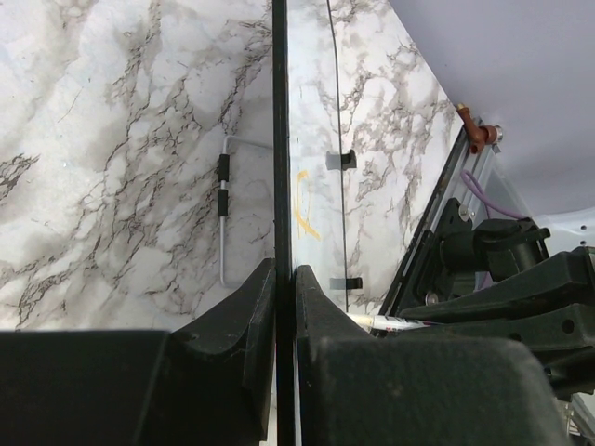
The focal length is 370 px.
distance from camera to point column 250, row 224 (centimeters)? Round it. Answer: It's roughly 38 cm from the lens.
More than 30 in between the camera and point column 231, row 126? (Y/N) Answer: N
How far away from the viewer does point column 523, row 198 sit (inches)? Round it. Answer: Roughly 31 in from the viewpoint.
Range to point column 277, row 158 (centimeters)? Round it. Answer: It's about 14 cm away.
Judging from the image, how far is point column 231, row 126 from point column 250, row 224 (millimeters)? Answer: Close to 104 mm.
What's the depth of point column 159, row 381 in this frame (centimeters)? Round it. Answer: 4 cm or so.
